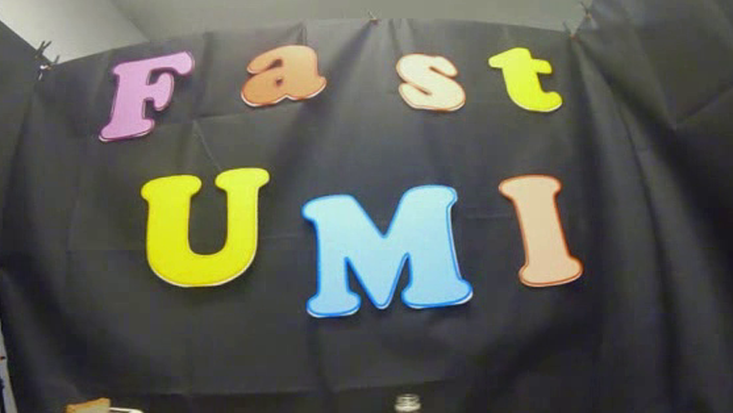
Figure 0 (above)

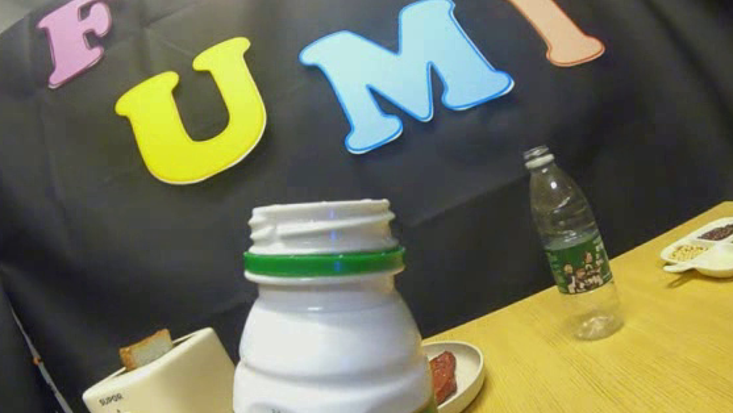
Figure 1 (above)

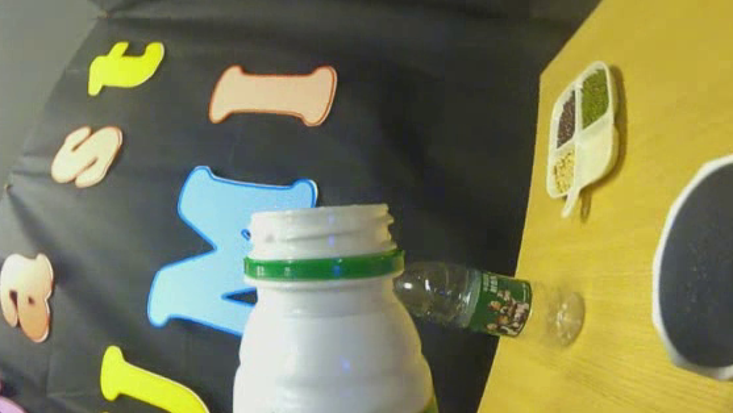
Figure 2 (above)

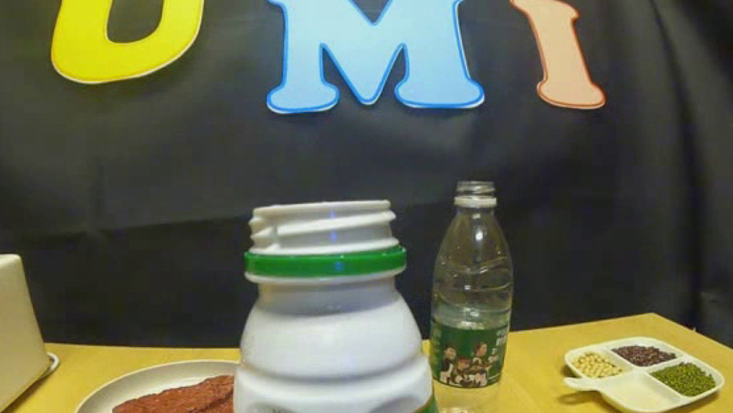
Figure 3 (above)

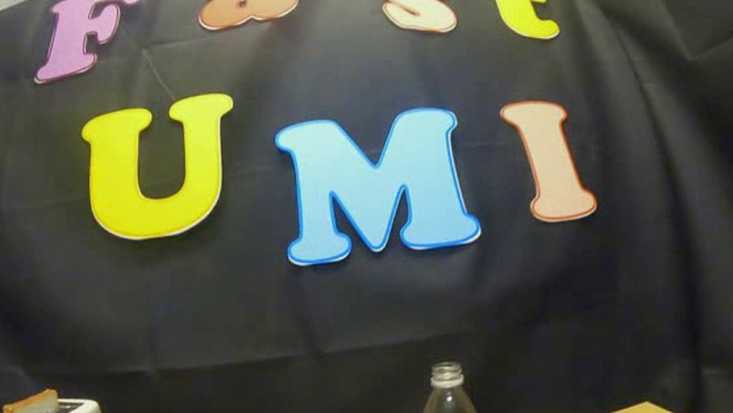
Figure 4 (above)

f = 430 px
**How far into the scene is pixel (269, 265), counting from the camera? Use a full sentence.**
From the viewpoint of this photo, pixel (269, 265) is 73.0 cm away.

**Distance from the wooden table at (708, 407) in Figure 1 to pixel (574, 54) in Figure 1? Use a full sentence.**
The segment joining pixel (574, 54) in Figure 1 and the wooden table at (708, 407) in Figure 1 has a length of 83.6 cm.

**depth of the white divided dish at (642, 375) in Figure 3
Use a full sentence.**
Measured from the camera, the white divided dish at (642, 375) in Figure 3 is 33.8 cm away.

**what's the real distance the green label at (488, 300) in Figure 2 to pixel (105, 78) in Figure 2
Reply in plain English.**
Straight-line distance, the green label at (488, 300) in Figure 2 to pixel (105, 78) in Figure 2: 119.0 cm.

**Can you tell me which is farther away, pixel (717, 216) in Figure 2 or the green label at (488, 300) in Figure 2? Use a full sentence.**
Between pixel (717, 216) in Figure 2 and the green label at (488, 300) in Figure 2, the more distant from the lens is the green label at (488, 300) in Figure 2.

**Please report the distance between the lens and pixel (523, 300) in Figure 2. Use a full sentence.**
Measured from the camera, pixel (523, 300) in Figure 2 is 33.8 cm away.

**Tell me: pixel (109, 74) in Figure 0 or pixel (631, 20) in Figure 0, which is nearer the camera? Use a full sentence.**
Comparing how far pixel (109, 74) in Figure 0 and pixel (631, 20) in Figure 0 are from the camera, the nearer is pixel (631, 20) in Figure 0.

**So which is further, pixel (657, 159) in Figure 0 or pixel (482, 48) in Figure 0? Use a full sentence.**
From the camera's viewpoint, the farther of pixel (657, 159) in Figure 0 and pixel (482, 48) in Figure 0 is pixel (482, 48) in Figure 0.

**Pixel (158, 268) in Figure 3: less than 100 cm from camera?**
yes

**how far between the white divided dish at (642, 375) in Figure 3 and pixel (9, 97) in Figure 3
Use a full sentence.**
The Euclidean distance from the white divided dish at (642, 375) in Figure 3 to pixel (9, 97) in Figure 3 measures 99.6 cm.

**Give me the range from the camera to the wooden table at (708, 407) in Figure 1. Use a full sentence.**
The camera is separated from the wooden table at (708, 407) in Figure 1 by 17.4 cm.

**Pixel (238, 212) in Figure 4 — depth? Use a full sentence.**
The range from the camera to pixel (238, 212) in Figure 4 is 75.2 cm.

